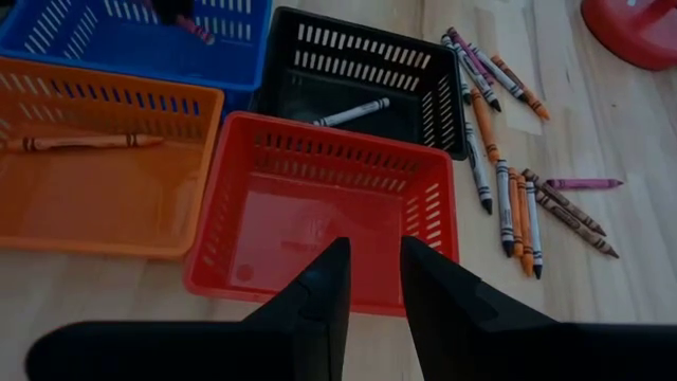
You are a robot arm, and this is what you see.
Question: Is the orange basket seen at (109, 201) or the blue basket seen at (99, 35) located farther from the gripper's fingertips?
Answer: the blue basket

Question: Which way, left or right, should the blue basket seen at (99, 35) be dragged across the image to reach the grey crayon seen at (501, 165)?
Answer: right

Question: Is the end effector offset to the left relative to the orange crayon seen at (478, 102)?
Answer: yep

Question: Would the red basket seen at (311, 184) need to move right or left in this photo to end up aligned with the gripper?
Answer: right

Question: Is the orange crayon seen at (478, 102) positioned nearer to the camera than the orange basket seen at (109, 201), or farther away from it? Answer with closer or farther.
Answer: farther

